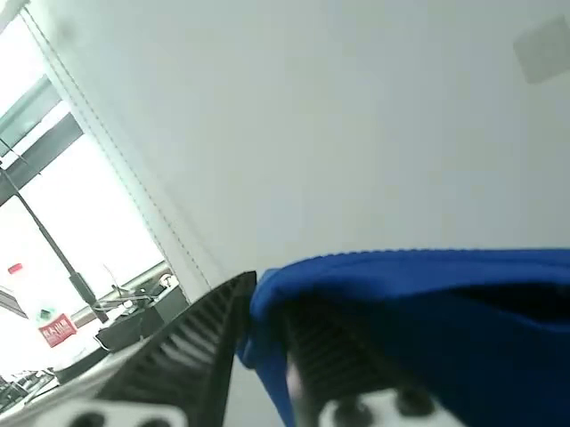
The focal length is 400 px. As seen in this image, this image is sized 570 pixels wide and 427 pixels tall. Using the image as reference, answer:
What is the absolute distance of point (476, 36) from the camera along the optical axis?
50.1cm

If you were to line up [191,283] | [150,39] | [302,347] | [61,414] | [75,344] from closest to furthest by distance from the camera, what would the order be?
[61,414]
[302,347]
[150,39]
[191,283]
[75,344]

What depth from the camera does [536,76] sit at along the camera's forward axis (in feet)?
1.63

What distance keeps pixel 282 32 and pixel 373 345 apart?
54.4 centimetres

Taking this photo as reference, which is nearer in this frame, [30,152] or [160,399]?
[160,399]

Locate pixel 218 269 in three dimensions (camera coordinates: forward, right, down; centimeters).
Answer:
(67.7, -10.9, 9.3)

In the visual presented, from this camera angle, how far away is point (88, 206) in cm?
97.3

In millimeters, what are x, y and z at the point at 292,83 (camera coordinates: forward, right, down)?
(573, 13, -187)

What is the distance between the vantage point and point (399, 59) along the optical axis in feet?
1.74

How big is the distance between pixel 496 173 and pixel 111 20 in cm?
60.5

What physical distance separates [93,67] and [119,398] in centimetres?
68.9

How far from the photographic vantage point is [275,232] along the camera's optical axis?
0.64 m

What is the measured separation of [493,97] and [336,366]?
52.7 centimetres

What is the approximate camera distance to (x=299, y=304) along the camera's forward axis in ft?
0.39

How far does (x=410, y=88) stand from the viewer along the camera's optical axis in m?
0.54

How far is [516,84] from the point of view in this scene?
504 mm

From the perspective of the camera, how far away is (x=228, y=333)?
104mm

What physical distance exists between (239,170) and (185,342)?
1.773ft

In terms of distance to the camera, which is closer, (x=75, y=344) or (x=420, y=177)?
(x=420, y=177)

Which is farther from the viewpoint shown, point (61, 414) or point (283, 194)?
point (283, 194)

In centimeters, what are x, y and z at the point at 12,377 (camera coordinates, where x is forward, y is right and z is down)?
(102.7, -69.4, 42.0)

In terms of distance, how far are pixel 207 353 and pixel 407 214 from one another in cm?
52.1

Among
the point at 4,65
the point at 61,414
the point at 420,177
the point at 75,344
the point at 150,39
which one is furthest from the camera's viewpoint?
the point at 75,344
